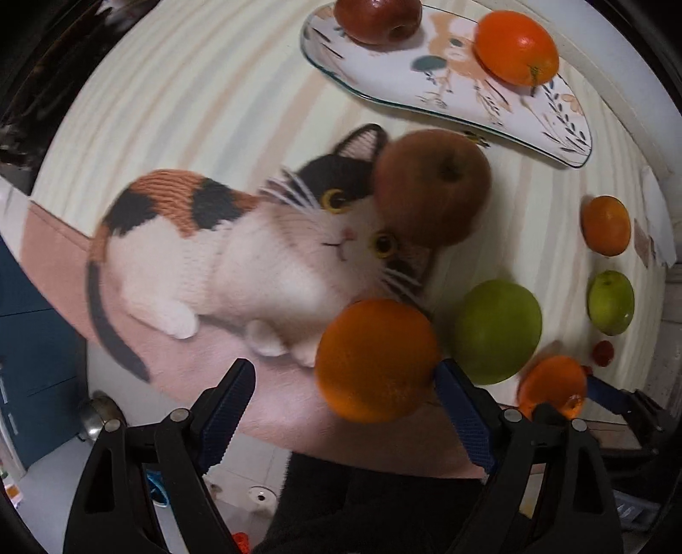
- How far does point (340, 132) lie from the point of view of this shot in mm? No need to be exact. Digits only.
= 150
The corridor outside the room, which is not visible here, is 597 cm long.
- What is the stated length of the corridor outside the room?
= 597 cm
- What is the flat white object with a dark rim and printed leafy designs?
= A patterned plate
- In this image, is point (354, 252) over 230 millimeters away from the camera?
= no
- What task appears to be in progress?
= Fruits on a table are apparently being picked up or moved with grippers.
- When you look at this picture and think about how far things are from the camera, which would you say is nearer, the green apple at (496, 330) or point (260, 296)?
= green apple at (496, 330)
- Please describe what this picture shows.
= The picture shows black grippers near a round table with a cat-patterned covering, on which several round fruits and a decorated plate holding two more fruits are placed.
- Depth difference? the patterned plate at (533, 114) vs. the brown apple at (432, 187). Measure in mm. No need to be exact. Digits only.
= 50
